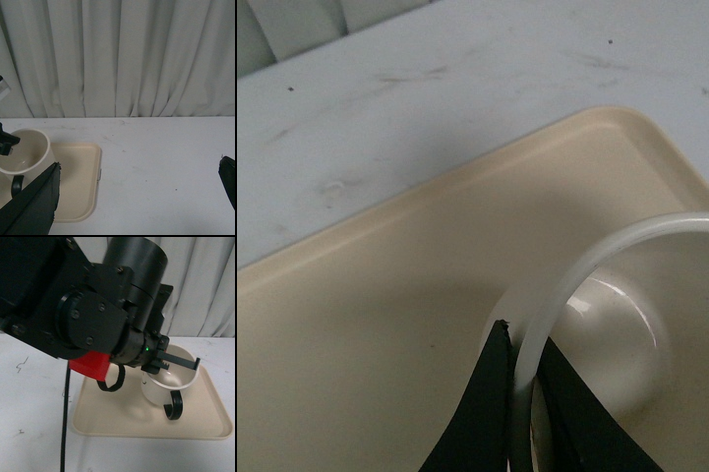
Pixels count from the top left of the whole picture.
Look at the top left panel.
If I'm looking through this camera, how far away is the white counter @ column 165, row 147? Roughly is fine.
About 21 inches
I want to know how far the spot at pixel column 109, row 31 is from the camera. Roughly is fine.
About 19 inches
how far the spot at pixel column 230, row 45 from the white counter @ column 165, row 147
Roughly is fine.
About 13 inches
How far into the scene is the spot at pixel column 144, row 31, counting from the camera? Roughly is fine.
About 19 inches
Range to the spot at pixel column 180, row 129? Roughly is fine.
About 24 inches
Estimate the distance from the camera to the spot at pixel column 230, row 45. Roughly is fine.
About 20 inches
